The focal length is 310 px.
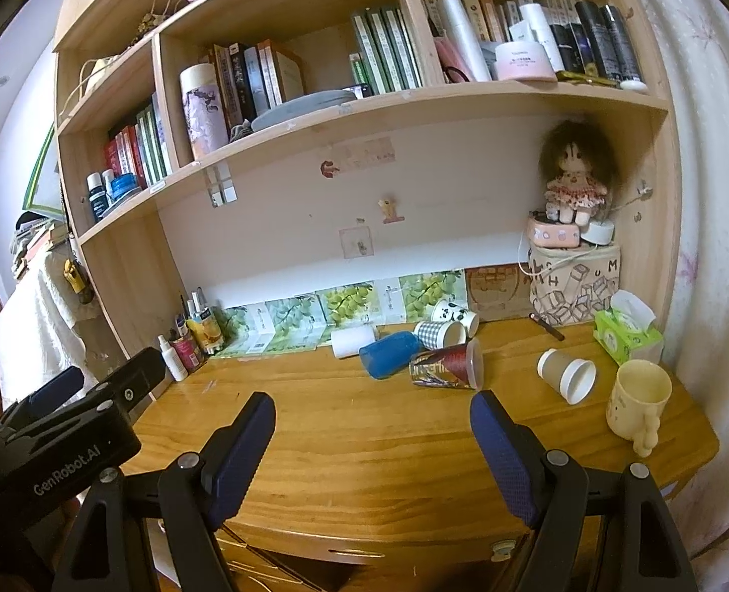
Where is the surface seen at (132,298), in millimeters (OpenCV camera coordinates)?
(-601, -2, 641)

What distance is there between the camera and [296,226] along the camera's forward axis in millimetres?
726

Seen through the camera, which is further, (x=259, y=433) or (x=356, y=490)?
(x=356, y=490)

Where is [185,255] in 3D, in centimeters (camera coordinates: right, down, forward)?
(-52.5, -12.3, 80.2)

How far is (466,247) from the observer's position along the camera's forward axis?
2.254 feet

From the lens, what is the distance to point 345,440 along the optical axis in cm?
45.3

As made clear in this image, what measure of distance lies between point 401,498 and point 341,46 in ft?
2.761

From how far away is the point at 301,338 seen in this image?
800mm

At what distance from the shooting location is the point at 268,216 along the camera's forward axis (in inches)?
28.50

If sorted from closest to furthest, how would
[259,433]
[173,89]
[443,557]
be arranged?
[259,433] → [443,557] → [173,89]

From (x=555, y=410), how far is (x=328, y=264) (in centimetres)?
58.6

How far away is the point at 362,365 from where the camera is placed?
63.1cm

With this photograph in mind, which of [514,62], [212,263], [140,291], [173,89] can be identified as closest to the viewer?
[514,62]

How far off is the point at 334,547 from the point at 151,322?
0.711m

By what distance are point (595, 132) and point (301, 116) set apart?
591mm

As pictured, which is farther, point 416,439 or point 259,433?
point 416,439

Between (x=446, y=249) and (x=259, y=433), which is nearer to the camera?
(x=259, y=433)

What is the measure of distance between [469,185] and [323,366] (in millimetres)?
511

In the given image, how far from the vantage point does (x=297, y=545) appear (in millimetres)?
347

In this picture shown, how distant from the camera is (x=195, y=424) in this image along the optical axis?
0.551m

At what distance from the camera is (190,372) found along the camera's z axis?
2.491 ft

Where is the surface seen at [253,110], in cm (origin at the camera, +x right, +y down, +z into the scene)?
(-20.6, -34.2, 47.3)

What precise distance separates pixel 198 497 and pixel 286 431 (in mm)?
483
